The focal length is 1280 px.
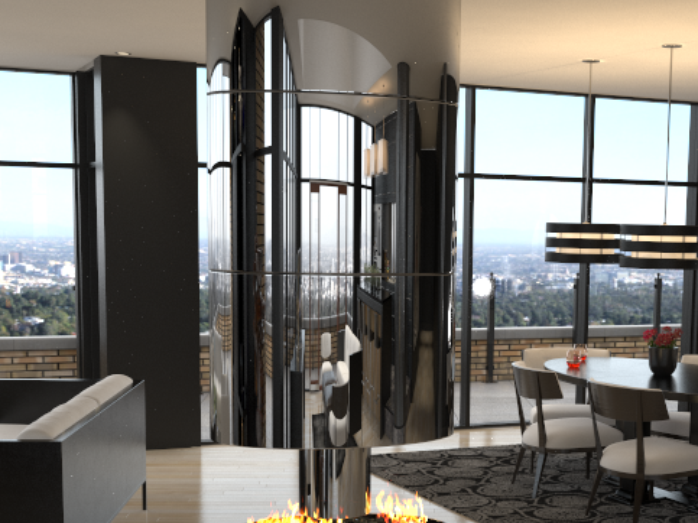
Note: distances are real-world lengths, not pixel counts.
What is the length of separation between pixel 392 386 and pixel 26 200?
6425 millimetres

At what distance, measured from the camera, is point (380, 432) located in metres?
4.38

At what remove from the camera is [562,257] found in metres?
8.30

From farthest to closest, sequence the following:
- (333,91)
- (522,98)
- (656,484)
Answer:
(522,98) → (656,484) → (333,91)

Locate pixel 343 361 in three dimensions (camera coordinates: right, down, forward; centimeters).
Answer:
(-2, 34, 433)

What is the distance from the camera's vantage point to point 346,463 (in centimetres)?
451

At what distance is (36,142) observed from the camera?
1022 centimetres

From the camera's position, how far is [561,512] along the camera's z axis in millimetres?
7179

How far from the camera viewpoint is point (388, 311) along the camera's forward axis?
14.3 feet

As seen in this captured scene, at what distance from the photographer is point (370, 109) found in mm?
4326

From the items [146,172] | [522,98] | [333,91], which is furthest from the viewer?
[522,98]

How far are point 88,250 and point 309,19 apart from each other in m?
6.25

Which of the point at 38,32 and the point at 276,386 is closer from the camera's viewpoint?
the point at 276,386

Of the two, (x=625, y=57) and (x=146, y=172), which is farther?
(x=146, y=172)

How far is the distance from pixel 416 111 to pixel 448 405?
1043 mm

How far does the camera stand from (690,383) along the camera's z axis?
718 cm

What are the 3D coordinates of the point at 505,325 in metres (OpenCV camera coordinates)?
(1.27, 0.52, 10.40)

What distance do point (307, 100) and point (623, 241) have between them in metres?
3.77

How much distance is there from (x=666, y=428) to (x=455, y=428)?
2.52 metres

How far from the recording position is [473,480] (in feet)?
26.6

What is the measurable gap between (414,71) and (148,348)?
5286 mm

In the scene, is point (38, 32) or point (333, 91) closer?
point (333, 91)

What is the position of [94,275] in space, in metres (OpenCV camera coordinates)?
(-1.95, 0.12, 10.21)
